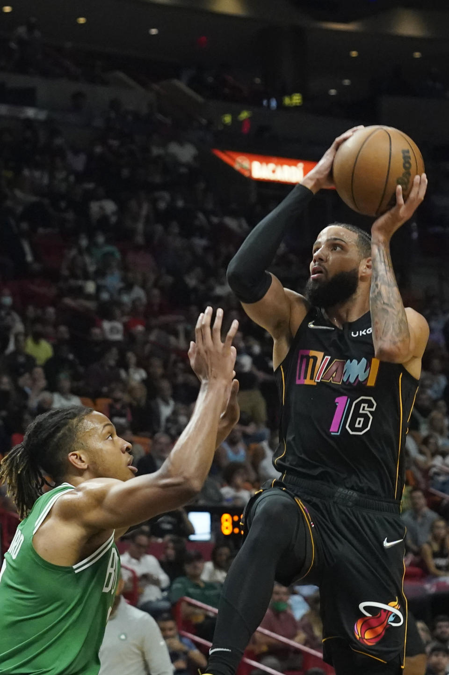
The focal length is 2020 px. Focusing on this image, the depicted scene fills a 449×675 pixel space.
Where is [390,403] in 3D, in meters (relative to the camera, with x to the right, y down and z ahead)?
(0.67, 0.27, 8.18)

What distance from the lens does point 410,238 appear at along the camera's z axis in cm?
3844

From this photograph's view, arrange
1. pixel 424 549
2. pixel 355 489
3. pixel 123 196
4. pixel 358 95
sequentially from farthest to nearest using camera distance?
pixel 358 95
pixel 123 196
pixel 424 549
pixel 355 489

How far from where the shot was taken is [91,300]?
2655 cm

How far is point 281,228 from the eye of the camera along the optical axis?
320 inches

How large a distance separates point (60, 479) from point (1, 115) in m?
25.4

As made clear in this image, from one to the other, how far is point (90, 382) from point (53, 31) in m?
19.4

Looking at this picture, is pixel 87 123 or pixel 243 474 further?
pixel 87 123

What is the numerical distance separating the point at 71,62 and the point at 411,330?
3178cm

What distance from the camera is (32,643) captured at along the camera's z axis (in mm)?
6609

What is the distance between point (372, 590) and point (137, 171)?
25.9m

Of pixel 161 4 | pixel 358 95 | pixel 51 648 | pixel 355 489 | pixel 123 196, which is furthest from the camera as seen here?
pixel 358 95

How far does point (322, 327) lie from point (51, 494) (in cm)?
206

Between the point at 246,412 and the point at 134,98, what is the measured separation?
13908mm

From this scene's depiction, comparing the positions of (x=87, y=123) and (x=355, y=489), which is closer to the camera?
(x=355, y=489)

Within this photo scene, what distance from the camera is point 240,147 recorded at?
117 feet

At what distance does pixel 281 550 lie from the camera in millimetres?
7543

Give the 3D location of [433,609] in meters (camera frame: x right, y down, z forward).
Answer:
(1.98, 2.57, 19.11)

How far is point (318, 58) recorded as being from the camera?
44.6 meters

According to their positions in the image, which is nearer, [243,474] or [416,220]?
[243,474]

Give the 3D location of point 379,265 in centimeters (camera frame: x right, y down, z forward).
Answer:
(62, -29, 805)

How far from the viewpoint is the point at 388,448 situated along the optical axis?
8156 mm

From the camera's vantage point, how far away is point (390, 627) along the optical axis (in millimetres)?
7836
